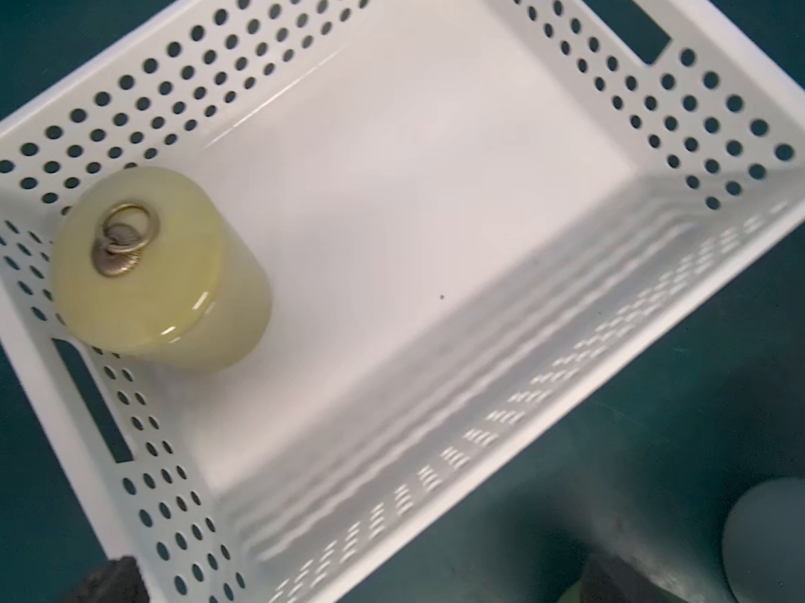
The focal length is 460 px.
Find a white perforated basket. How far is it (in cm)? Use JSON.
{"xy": [493, 195], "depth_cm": 27.8}
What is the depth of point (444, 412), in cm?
25.7
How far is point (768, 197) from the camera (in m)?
0.219
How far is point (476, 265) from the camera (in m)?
0.271
